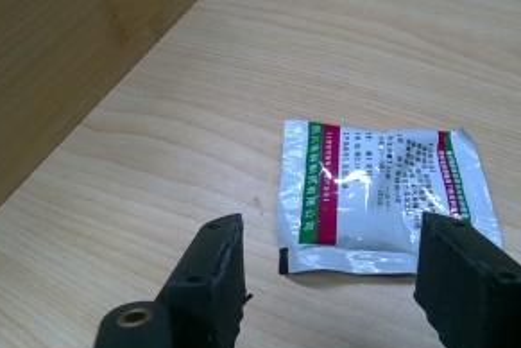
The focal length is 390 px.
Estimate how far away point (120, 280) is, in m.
0.15
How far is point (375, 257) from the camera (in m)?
0.14
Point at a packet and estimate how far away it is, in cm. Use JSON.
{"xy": [366, 176], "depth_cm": 15.0}
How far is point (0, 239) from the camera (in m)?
0.16
